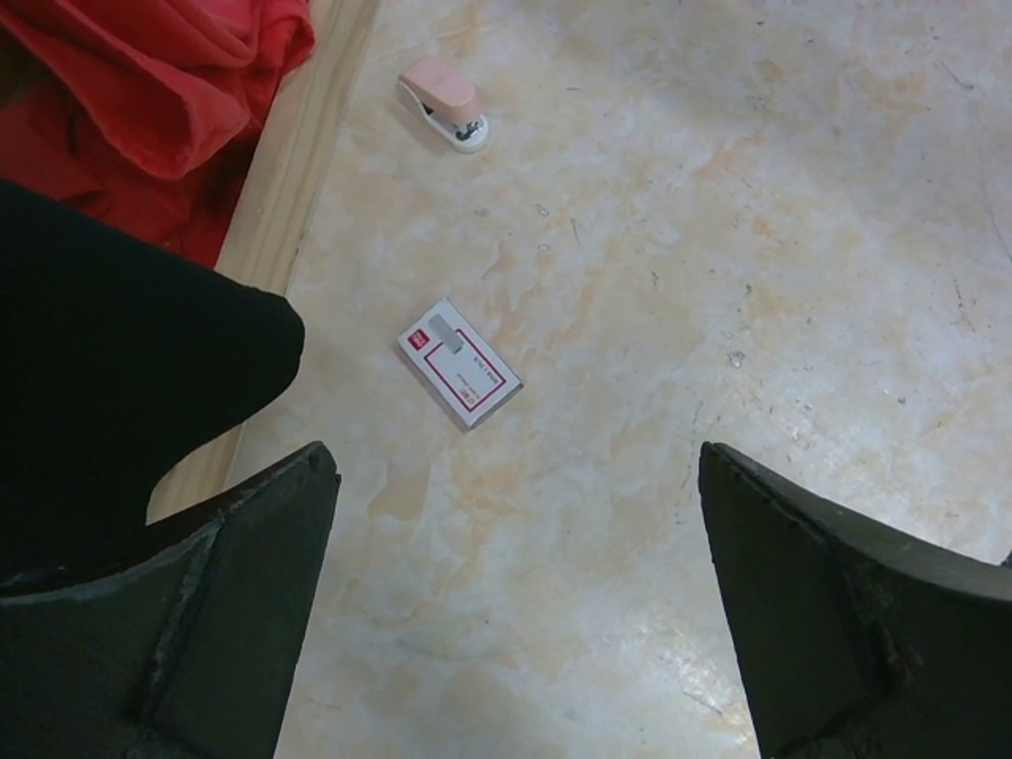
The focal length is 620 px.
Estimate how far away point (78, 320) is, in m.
0.161
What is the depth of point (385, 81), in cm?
41.6
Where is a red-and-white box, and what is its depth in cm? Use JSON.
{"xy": [448, 351], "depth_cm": 34.8}
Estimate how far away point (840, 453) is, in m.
0.328
